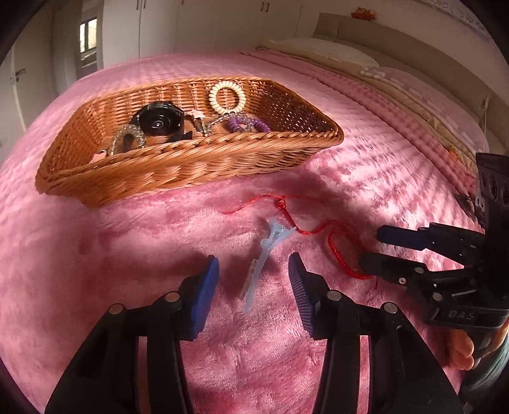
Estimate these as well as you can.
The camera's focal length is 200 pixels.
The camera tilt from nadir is 41°.
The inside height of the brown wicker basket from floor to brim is 4.5 centimeters.
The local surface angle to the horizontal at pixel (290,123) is 71°.
